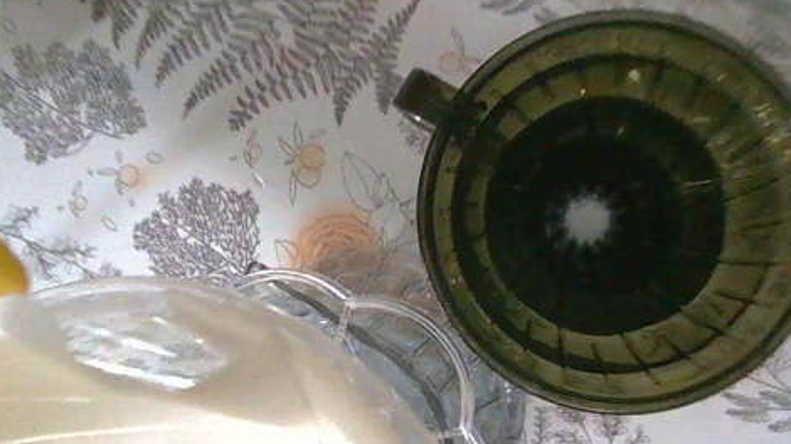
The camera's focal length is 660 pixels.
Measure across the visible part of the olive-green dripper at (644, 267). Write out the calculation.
Physical size ≈ 10.5 cm
Endpoints: (558, 22), (691, 400)
Size in pixels = √((691 − 558)² + (400 − 22)²) = 401 px
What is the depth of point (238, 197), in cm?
27.2
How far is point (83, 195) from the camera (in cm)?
28.2
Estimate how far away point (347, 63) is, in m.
0.265
